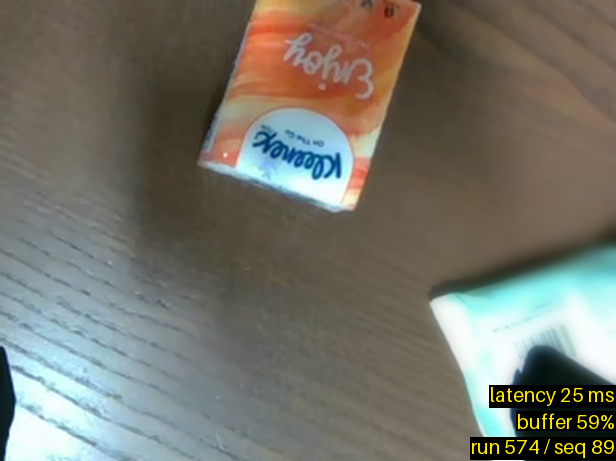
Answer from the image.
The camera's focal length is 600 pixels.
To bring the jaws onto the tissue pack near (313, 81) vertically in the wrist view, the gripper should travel 1.3cm up.
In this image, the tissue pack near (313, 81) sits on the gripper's right.
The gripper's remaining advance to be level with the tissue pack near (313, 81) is 11.4cm.
